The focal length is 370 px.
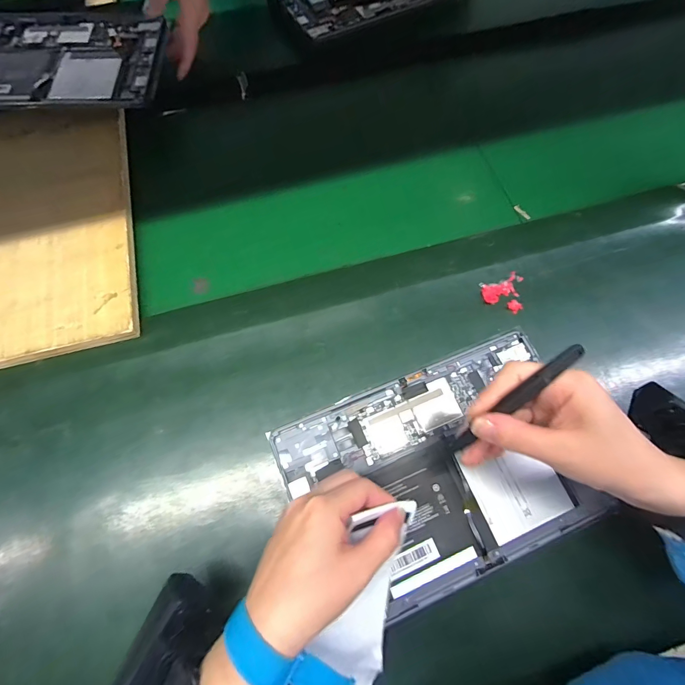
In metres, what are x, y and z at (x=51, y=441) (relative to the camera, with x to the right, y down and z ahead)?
(-0.257, 0.088, 0.326)

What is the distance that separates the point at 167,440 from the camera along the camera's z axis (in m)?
0.331

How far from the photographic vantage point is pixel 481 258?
0.398 meters

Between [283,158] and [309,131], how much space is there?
69 millimetres

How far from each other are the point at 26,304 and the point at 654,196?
68.1 centimetres

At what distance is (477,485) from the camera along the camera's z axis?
31.2 cm

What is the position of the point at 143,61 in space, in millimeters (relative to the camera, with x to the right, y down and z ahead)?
(-244, -344, 452)

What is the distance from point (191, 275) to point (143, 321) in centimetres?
6.8

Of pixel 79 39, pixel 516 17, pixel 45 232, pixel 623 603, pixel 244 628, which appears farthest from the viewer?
pixel 516 17

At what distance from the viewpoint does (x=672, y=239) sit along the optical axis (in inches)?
16.14

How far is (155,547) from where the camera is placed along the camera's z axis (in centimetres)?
30.7

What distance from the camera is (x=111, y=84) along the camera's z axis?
438 mm

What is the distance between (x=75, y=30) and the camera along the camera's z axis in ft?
1.538

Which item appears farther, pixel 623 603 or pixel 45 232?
pixel 45 232

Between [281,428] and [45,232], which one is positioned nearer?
[281,428]

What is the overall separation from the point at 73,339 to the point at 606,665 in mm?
558

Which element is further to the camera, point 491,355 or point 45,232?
point 45,232

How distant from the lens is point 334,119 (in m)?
0.681

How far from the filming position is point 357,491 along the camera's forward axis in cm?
25.2

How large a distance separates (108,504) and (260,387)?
16.0 centimetres

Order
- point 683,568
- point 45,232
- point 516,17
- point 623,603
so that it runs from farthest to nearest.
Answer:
point 516,17 > point 45,232 > point 623,603 > point 683,568

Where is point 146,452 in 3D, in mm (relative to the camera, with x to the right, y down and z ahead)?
(-175, 98, 329)

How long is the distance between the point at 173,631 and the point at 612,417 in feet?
0.972
